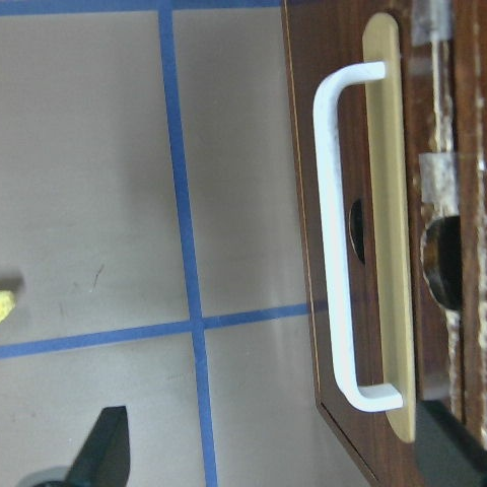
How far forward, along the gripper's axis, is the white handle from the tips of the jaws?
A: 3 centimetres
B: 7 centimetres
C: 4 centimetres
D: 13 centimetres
B
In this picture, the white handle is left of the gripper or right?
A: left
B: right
B
